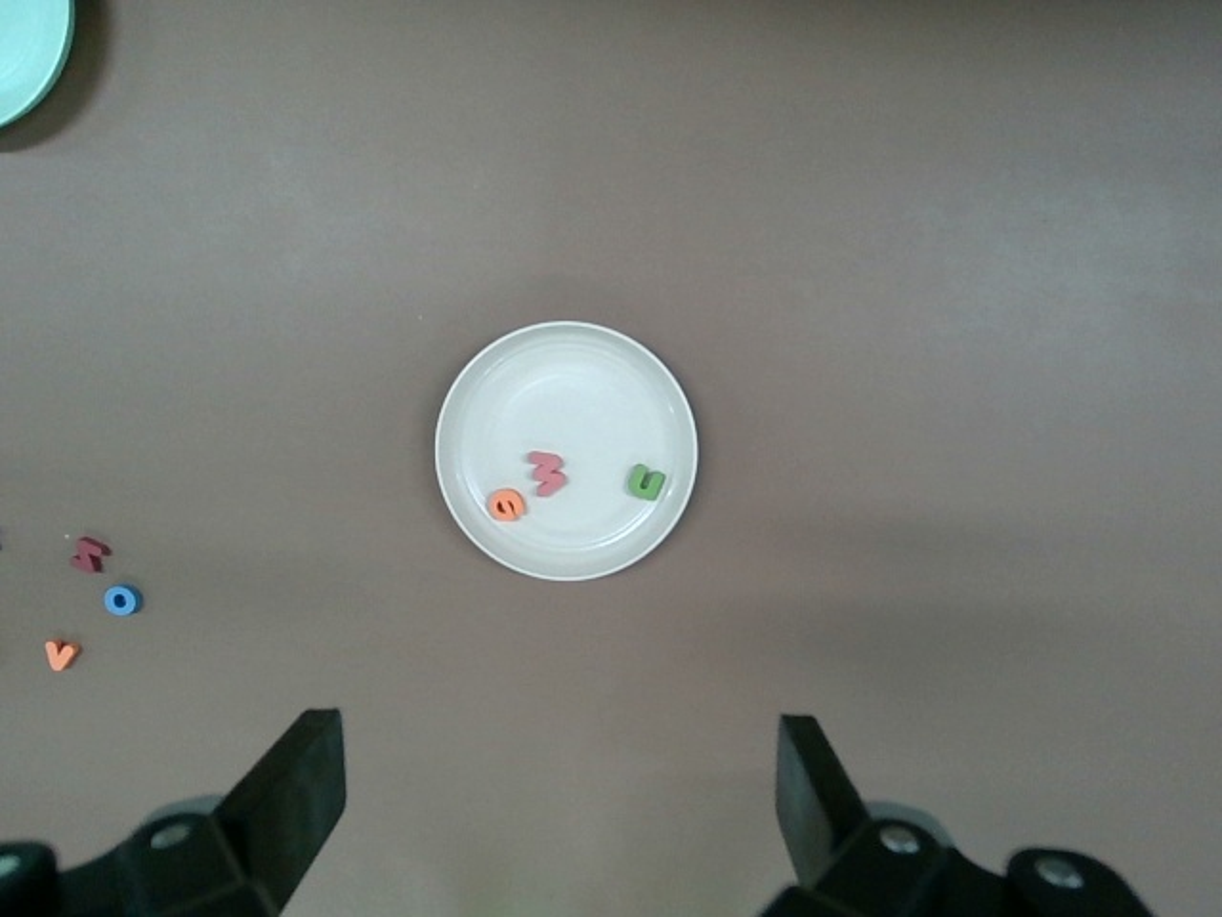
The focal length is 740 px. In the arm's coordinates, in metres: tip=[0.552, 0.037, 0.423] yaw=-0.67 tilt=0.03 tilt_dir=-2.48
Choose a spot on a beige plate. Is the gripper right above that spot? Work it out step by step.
Beige plate: at (573, 390)
Going straight down, the gripper lands at: (600, 461)
Error right in the image ≈ -0.019 m
Error up in the image ≈ 0.056 m
Image right, in the arm's axes = (cos(yaw), sin(yaw)) = (cos(-0.67), sin(-0.67)) = (0.784, -0.621)
Image up, in the arm's axes = (-sin(yaw), cos(yaw)) = (0.621, 0.784)
Move = error right × image right + error up × image up = -0.019 × (0.784, -0.621) + 0.056 × (0.621, 0.784) = (0.020, 0.056) m
Target = tip + move = (0.552, 0.037) + (0.020, 0.056) = (0.572, 0.093) m
Length of the move = √(0.020² + 0.056²) = 0.059 m
Lined up (within 0.02 m)? 0.059 ≥ 0.02, so no
